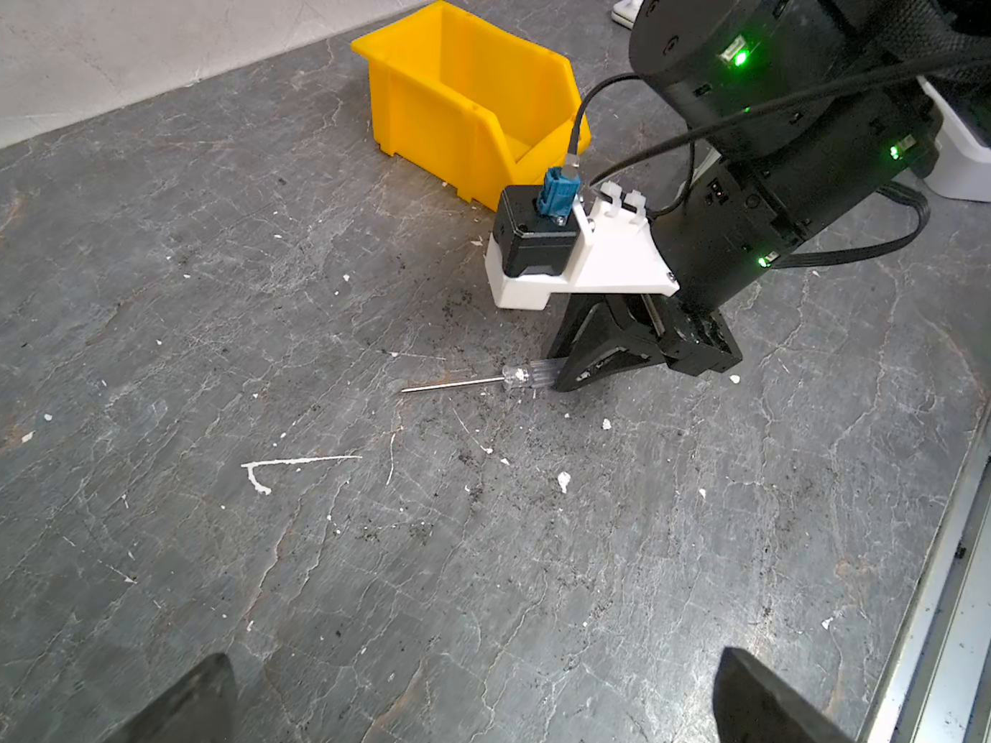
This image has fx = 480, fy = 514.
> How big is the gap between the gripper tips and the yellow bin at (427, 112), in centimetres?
41.5
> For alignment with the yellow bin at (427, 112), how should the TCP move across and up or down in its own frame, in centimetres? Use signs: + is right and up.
(-3.8, 11.9)
